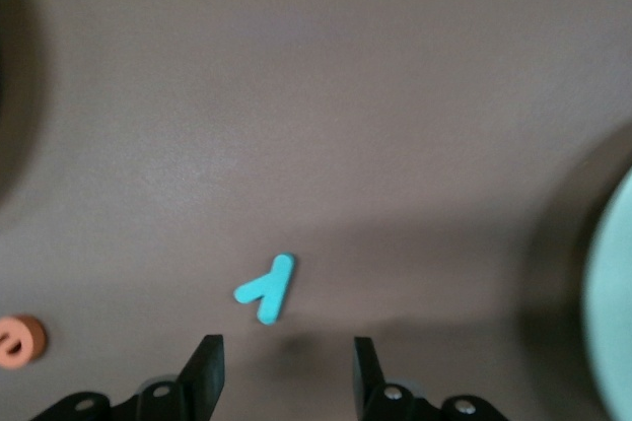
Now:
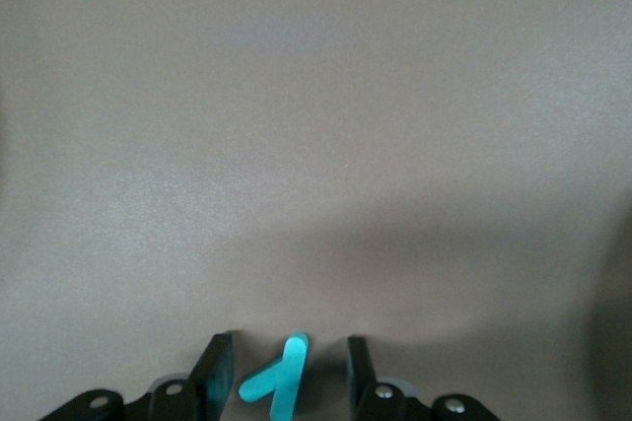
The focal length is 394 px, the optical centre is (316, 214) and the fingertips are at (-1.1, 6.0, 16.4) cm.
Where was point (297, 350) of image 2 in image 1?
[284, 265]
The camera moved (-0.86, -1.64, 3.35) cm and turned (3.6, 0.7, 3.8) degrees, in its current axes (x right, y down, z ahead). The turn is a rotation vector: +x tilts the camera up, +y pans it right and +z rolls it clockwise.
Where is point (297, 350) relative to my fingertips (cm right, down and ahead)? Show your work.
Match in image 1: (284, 265)
Lens distortion: small
Without the rotation = (284, 265) rotated by (-3.6, -0.7, -3.8) degrees = (283, 293)
Shift in y = 293 − 350 = -57 px
Pixels from centre = 293 − 214 = 79 px
Depth = (focal length × move down − pixels from centre × move ahead) ÷ shift = (394 × (-1.64) − 79 × 3.35) ÷ (-57) = (-646.16 − 264.65) ÷ (-57) = -910.81 ÷ (-57) = 16.0 cm
Right of the camera = (x − centre x) × depth ÷ focal length = (297 − 316) × 16.0 ÷ 394 = -0.8 cm
Down from the camera = (y − centre y) × depth ÷ focal length = (350 − 214) × 16.0 ÷ 394 = 5.5 cm
From the fingertips = (right, down, depth) − fingertips = (-0.8, 5.5, 16.0) − (-1.1, 6.0, 16.4) = (0.3, -0.5, -0.4) cm
If I closed now, would that point be between the fingertips? yes
